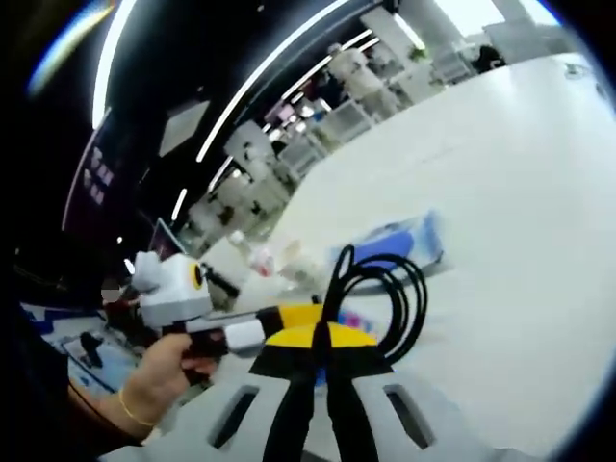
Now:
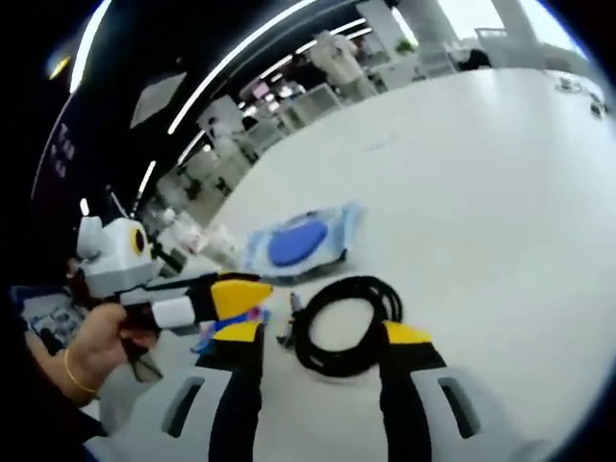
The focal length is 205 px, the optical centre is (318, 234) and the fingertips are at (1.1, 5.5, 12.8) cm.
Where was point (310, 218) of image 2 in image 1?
[391, 230]
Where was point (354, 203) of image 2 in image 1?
[434, 211]
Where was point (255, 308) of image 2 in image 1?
[353, 318]
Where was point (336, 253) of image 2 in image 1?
[431, 257]
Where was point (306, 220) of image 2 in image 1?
[387, 232]
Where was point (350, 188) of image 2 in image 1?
[415, 200]
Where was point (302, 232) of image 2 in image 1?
[389, 242]
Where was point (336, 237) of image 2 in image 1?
[427, 243]
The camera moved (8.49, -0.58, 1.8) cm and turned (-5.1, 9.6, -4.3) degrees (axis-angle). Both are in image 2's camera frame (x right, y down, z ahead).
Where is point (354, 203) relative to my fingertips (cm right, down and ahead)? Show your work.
Match in image 1: (434, 211)
Lens distortion: too large to triangulate
Depth ≈ 27.7 cm
Right of the camera ≈ 5.0 cm
Down from the camera ≈ -4.3 cm
From the fingertips = (right, down, depth) - fingertips = (5.0, -4.3, 27.7) - (1.1, 5.5, 12.8) = (3.9, -9.8, 14.9) cm
Between the fingers? no
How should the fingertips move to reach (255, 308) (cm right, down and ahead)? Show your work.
Match in image 1: (353, 318)
Lens distortion: too large to triangulate
Depth ≈ 26.4 cm
Right of the camera ≈ -8.9 cm
Down from the camera ≈ 10.4 cm
From the fingertips = (right, down, depth) - fingertips = (-8.9, 10.4, 26.4) - (1.1, 5.5, 12.8) = (-10.0, 4.9, 13.6) cm
Between the fingers? no
